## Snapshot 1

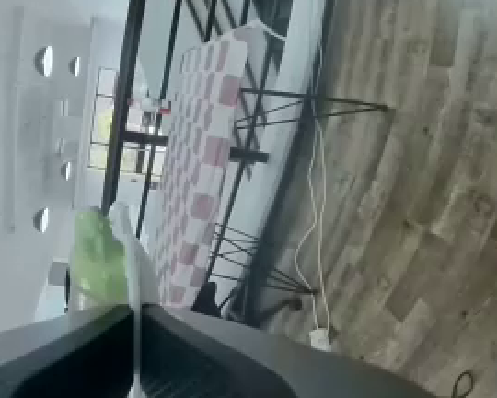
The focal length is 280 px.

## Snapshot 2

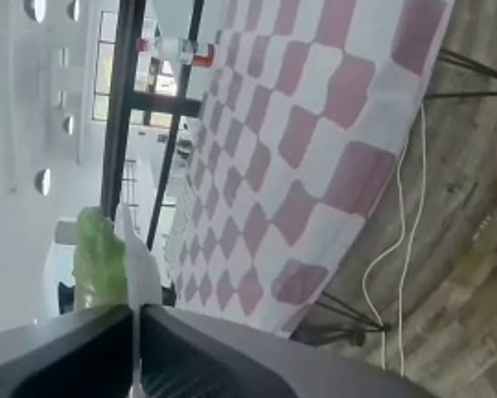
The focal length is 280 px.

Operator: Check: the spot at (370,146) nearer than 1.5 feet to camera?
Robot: yes
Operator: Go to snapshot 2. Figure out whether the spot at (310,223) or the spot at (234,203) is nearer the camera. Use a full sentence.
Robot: Between the spot at (234,203) and the spot at (310,223), the one closer to the camera is the spot at (310,223).
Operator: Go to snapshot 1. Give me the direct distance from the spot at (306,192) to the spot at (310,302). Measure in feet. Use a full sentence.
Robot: Measured point to point, the spot at (306,192) and the spot at (310,302) are 1.9 feet apart.
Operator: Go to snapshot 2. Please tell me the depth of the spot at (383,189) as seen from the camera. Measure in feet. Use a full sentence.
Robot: The camera sees the spot at (383,189) at a depth of 1.2 feet.
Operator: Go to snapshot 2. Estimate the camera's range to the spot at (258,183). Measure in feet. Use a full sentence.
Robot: The camera sees the spot at (258,183) at a depth of 1.8 feet.
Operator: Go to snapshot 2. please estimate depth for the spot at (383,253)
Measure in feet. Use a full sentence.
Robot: The image puts the spot at (383,253) at a depth of 3.9 feet.
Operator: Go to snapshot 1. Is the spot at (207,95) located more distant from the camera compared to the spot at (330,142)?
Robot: no
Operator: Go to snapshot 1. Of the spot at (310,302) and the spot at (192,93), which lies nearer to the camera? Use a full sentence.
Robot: Between the spot at (310,302) and the spot at (192,93), the lens is nearest to the spot at (192,93).
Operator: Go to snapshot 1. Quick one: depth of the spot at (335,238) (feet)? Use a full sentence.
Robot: The camera sees the spot at (335,238) at a depth of 4.7 feet.
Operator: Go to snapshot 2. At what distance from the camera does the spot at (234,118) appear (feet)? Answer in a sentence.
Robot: The camera's distance to the spot at (234,118) comes out to 2.1 feet.
